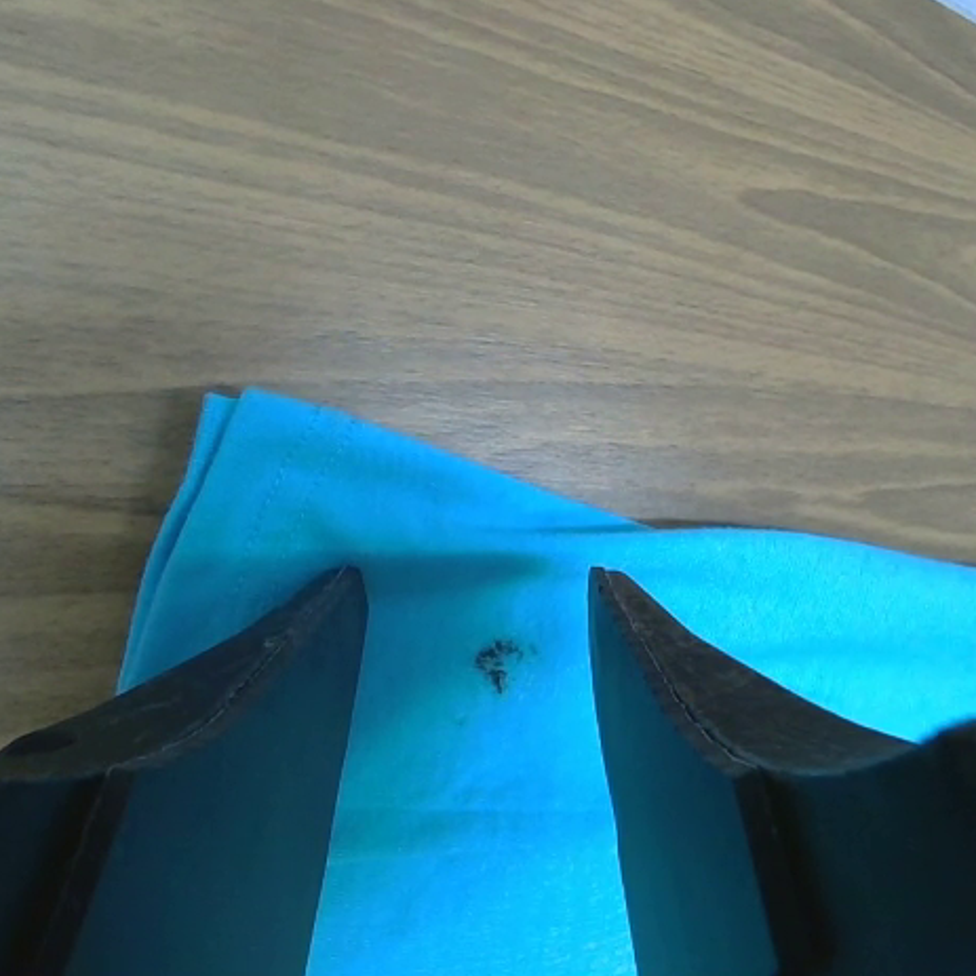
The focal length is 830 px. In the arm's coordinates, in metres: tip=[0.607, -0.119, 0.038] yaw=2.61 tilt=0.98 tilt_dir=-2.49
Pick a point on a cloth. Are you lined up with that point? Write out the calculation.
Cloth: at (473, 877)
Spot straight below the gripper: (444, 578)
Gap right in the image ≈ 0.008 m
Gap up in the image ≈ -0.063 m
Image right, in the arm's axes = (cos(yaw), sin(yaw)) = (cos(2.61), sin(2.61)) = (-0.862, 0.507)
Image up, in the arm's axes = (-sin(yaw), cos(yaw)) = (-0.507, -0.862)
Move = gap right × image right + gap up × image up = 0.008 × (-0.862, 0.507) + (-0.063) × (-0.507, -0.862) = (0.025, 0.058) m
Goal = tip + move = (0.607, -0.119) + (0.025, 0.058) = (0.632, -0.061) m
Length of the move = √(0.025² + 0.058²) = 0.063 m
Lined up (within 0.02 m)? 0.063 ≥ 0.02, so no
